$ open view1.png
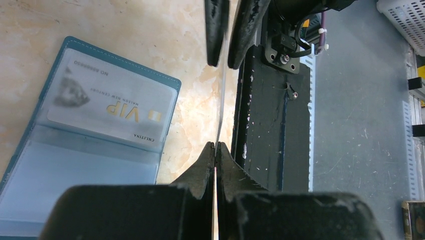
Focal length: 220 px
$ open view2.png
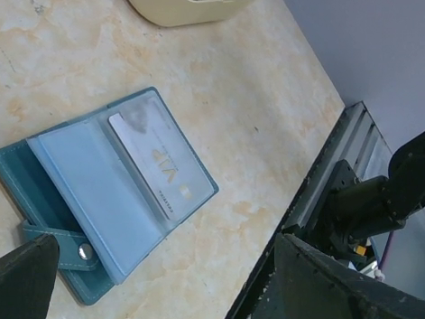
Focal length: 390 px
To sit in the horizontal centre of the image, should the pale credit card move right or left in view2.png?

Right.

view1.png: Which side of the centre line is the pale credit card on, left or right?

Left.

